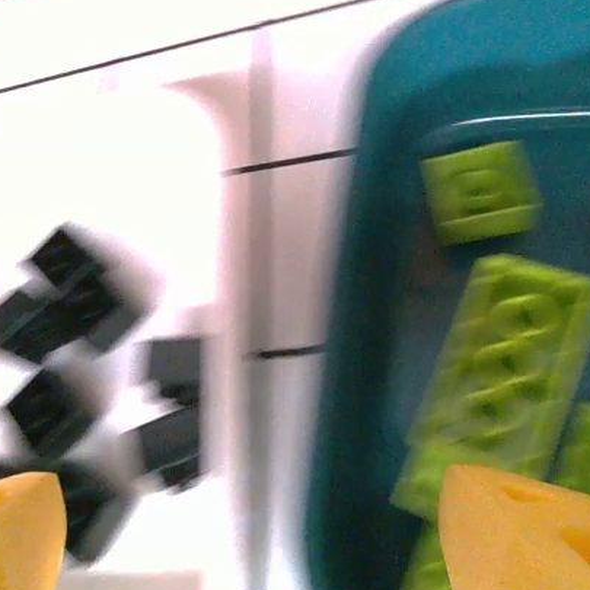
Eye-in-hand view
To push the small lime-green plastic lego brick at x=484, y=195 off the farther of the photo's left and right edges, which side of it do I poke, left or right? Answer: right
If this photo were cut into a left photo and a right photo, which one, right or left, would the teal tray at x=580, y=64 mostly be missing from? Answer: left
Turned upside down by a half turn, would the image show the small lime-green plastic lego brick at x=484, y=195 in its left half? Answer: yes
